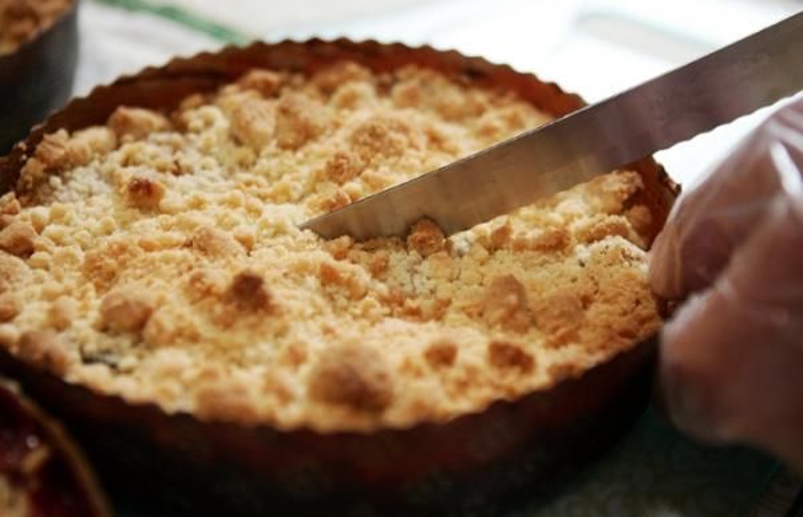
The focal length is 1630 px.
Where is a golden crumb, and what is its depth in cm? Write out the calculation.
Pixel: (352, 378)
Opposite edges: (312, 371), (392, 386)
Apparent size = sqrt((392 - 312)**2 + (386 - 371)**2) = 81 px
Physical size ~ 2.3 cm
Distance = focal length * physical size / apparent size = 1630 * 2.3 / 81 = 46.3 cm
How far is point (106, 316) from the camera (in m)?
0.49
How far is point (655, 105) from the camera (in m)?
0.51
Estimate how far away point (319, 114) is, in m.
0.59
